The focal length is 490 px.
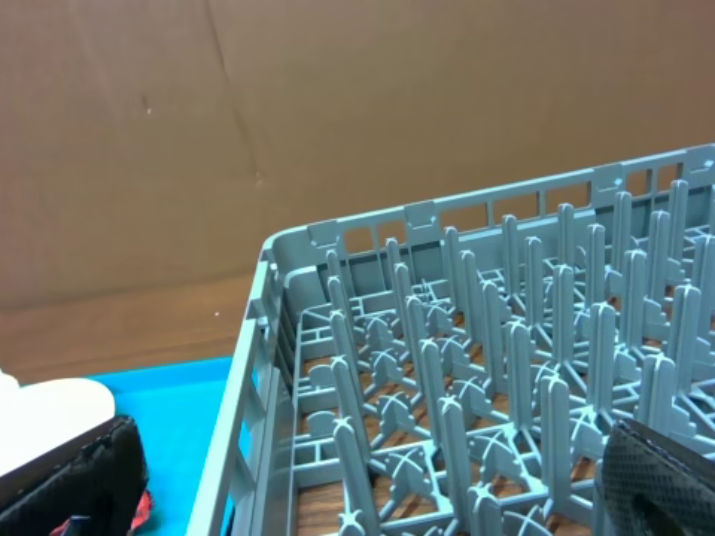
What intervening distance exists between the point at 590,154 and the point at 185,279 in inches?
21.23

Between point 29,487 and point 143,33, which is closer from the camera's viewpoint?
point 29,487

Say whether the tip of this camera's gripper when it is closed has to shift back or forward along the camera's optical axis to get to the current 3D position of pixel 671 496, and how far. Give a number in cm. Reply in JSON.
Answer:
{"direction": "back", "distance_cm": 2.2}

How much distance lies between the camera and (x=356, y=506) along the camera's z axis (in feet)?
0.81

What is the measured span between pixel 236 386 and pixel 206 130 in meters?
0.40

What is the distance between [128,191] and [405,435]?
1.536 feet

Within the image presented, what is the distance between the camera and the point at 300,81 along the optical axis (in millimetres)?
541

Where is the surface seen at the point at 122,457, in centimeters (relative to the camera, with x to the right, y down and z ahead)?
(-4.3, 3.5, 9.0)

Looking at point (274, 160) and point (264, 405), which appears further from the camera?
point (274, 160)

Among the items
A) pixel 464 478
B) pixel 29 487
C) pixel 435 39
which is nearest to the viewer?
pixel 29 487

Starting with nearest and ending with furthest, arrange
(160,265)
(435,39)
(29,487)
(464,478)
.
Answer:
(29,487) → (464,478) → (435,39) → (160,265)

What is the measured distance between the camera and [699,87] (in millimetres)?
531

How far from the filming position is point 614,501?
9.0 centimetres

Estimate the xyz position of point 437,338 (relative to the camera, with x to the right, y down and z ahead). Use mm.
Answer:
(70, 61, 419)

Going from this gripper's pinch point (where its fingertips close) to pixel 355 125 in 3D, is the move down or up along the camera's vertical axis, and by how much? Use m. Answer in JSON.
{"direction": "up", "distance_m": 0.200}

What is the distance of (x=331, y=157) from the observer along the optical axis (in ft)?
1.90

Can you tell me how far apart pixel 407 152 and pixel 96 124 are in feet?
1.20

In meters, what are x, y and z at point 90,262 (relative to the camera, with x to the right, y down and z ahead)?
(-0.355, -0.007, 0.650)

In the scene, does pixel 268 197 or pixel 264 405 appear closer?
pixel 264 405

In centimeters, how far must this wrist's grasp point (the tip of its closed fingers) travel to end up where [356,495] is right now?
16.9

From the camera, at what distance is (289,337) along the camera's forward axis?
1.402 ft

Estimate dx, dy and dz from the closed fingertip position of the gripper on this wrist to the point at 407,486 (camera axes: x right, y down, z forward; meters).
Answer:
(0.027, 0.094, 0.188)

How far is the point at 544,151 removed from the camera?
0.57 m

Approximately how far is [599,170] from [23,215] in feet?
2.23

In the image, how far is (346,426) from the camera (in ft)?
0.75

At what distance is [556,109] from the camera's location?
545 millimetres

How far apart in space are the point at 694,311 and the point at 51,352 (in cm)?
61.3
